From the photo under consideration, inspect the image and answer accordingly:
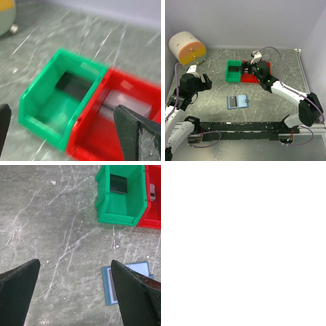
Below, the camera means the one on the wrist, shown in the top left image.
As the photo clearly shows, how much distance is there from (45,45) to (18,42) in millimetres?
90

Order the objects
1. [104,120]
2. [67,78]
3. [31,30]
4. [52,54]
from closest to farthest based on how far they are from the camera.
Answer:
[104,120] < [67,78] < [52,54] < [31,30]

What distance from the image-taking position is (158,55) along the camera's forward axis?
0.45m

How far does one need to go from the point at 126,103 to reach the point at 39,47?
0.29 m

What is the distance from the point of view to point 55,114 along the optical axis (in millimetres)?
394

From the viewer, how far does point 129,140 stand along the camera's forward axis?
0.371 feet

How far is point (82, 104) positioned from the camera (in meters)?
0.32

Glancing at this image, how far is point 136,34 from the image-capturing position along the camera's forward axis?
1.634 feet

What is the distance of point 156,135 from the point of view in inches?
3.21

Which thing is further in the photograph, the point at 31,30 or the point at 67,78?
the point at 31,30

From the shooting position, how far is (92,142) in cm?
35.2

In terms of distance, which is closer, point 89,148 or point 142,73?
point 89,148

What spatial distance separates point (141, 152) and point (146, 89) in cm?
25.9

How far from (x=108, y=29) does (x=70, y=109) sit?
0.27m

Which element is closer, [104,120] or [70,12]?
[104,120]

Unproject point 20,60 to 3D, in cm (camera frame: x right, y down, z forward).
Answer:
(-16.9, -5.7, 49.2)

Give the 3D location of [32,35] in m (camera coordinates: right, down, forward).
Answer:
(-0.150, -0.138, 0.541)

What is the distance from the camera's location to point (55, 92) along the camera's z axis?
1.384ft

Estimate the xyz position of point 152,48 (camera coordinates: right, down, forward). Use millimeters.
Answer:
(184, -81, 466)

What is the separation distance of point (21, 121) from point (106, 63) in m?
0.25

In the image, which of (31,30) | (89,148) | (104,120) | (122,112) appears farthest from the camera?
(31,30)

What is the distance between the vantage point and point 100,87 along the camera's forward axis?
331 millimetres

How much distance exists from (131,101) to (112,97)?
0.132 ft
